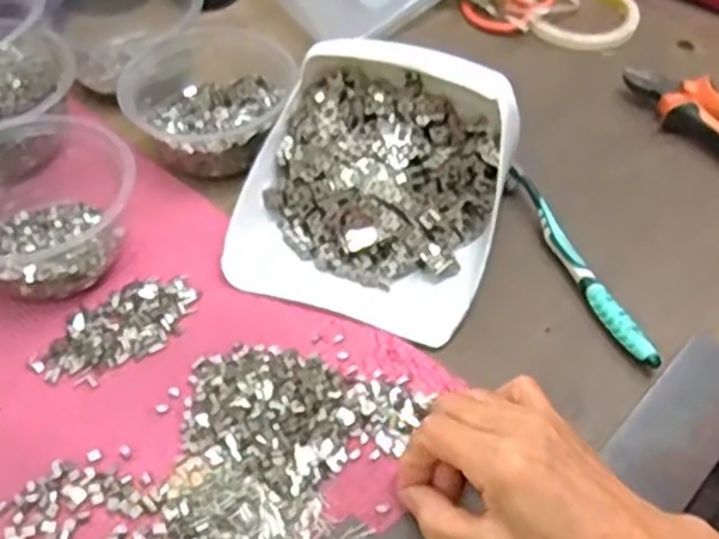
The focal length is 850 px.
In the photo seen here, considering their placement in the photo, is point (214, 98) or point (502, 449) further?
point (214, 98)

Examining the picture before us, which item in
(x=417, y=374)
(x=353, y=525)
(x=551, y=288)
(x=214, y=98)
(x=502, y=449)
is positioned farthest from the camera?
(x=214, y=98)

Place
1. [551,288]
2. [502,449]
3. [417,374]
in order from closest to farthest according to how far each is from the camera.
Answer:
[502,449], [417,374], [551,288]

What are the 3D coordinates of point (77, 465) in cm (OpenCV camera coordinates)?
(-14.1, 9.8, 42.8)

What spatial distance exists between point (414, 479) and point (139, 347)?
0.569 feet

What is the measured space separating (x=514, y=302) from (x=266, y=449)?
18.4cm

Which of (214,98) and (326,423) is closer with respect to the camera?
(326,423)

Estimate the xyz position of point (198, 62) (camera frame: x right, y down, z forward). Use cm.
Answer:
(-12.1, -15.6, 64.2)

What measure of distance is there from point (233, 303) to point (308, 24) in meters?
0.287

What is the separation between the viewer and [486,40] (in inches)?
27.18

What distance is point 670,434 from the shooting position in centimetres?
45.4

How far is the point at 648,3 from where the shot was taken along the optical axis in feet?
2.391

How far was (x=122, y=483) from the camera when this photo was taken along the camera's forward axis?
1.386ft

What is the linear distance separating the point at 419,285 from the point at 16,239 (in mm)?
239

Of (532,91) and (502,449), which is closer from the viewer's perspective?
(502,449)

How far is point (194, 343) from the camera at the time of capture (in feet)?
1.572

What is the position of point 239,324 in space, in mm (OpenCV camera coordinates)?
(-69, 32, 488)

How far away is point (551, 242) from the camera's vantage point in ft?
1.764

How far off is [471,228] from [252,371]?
170 millimetres

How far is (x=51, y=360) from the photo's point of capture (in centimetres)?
46.9

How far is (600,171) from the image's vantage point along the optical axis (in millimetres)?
586

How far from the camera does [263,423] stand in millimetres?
436

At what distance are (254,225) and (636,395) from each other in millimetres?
248
